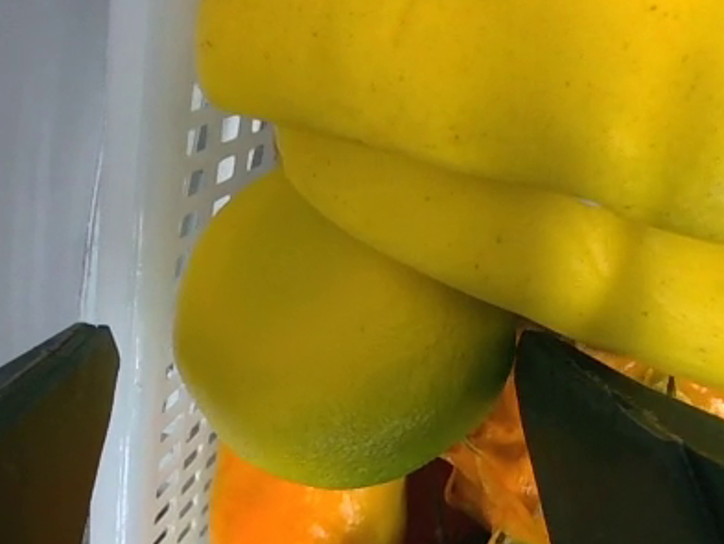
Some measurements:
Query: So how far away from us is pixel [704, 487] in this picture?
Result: The depth is 0.079 m.
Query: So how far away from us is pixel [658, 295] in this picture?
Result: The depth is 0.103 m.
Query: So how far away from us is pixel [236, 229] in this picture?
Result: The depth is 0.132 m.
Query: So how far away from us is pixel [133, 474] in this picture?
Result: The depth is 0.188 m.
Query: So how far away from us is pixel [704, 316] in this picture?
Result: The depth is 0.103 m.
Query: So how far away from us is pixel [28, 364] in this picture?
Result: The depth is 0.116 m.
